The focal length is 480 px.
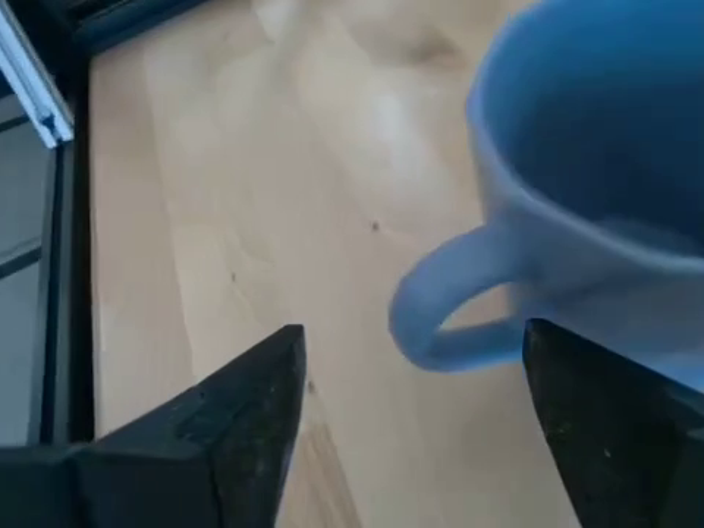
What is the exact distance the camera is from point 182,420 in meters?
0.063

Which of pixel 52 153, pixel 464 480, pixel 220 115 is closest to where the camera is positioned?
pixel 464 480

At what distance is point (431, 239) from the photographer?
209mm

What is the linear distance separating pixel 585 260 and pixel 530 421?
92 mm

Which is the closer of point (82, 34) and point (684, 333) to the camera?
point (684, 333)

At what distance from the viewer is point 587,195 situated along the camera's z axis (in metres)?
0.163

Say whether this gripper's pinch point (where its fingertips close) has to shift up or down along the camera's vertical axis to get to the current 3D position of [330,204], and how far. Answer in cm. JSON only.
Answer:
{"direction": "up", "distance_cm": 4.8}

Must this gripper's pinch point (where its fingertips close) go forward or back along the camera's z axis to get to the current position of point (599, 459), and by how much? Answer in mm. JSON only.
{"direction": "back", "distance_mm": 32}

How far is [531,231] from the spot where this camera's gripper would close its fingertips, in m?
0.037

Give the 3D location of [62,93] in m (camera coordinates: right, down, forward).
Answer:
(-0.217, -0.128, 0.365)

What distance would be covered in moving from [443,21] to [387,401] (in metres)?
0.239

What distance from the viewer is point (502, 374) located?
169 millimetres

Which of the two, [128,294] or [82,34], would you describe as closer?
[128,294]

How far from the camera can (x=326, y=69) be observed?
11.84 inches

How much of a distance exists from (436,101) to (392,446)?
179mm

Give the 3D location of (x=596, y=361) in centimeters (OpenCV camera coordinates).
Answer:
(4.3, 1.7, 8.3)

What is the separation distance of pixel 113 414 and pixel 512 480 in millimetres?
165

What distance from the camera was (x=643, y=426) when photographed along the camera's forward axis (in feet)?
0.217

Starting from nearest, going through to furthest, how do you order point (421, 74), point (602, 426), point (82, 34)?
point (602, 426) → point (421, 74) → point (82, 34)

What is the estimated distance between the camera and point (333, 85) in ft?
0.947

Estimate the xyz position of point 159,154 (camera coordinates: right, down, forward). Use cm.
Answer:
(-12.0, -6.8, 30.1)

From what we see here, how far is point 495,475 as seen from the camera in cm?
15.2

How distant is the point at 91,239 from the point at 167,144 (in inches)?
2.94

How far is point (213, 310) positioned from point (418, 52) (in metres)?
0.192

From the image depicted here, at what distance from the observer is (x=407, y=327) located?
106 mm

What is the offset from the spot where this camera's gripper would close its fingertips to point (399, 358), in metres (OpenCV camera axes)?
(0.004, 0.017, 0.075)
